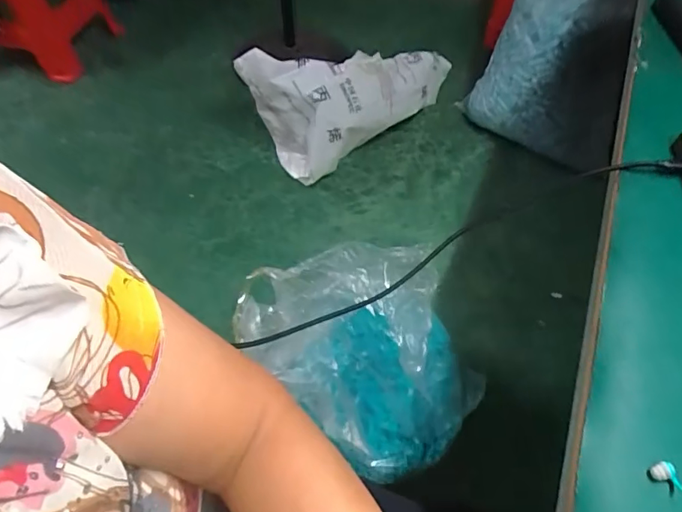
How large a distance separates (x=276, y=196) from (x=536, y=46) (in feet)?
2.66

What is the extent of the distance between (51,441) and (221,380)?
96mm

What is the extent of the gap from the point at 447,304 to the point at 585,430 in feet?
3.19

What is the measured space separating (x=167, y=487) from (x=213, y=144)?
135.9 centimetres

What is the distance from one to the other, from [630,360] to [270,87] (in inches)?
44.87

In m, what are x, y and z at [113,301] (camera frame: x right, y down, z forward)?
(-0.103, 0.021, 0.221)

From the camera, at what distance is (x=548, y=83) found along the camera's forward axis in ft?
4.10

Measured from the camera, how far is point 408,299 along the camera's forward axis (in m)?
0.72

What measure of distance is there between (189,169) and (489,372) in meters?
1.07

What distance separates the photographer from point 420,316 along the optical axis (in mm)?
718

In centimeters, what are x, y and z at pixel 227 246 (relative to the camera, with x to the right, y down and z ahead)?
(-32.7, -2.9, 138.3)

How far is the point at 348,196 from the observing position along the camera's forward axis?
1.39m

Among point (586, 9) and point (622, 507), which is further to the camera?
point (586, 9)

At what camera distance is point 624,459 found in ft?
1.06

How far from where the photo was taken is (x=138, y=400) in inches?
9.11

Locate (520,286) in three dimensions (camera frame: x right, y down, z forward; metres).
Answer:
(0.468, 0.078, 1.214)

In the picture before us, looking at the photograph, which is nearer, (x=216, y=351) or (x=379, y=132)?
(x=216, y=351)

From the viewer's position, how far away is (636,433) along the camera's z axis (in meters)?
0.33

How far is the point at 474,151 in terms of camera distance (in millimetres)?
1584

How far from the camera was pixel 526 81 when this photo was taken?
125.0 centimetres

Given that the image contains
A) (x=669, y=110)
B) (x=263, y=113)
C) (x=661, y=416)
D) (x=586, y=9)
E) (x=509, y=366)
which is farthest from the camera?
(x=263, y=113)

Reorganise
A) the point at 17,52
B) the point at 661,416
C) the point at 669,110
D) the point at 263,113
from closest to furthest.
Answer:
the point at 661,416 → the point at 669,110 → the point at 263,113 → the point at 17,52

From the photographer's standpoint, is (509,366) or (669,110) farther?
(509,366)
